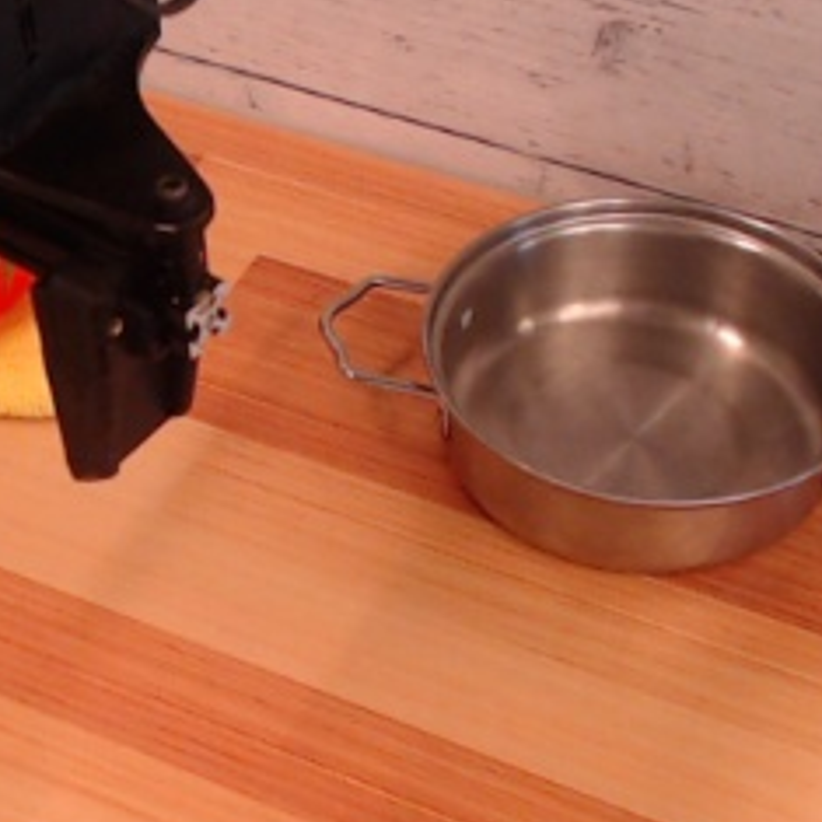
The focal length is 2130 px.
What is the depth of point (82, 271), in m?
0.335
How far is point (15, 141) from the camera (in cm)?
33.5
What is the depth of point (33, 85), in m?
0.337
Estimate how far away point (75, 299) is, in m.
0.334
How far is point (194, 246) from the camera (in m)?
0.331
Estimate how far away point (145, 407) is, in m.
0.373
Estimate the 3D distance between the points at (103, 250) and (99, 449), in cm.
4.0
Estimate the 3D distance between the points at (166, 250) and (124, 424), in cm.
3.9
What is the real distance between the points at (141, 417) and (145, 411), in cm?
0.1
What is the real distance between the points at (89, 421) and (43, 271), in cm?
2.6
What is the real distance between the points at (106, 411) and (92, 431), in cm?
0.8
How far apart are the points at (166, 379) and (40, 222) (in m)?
0.040
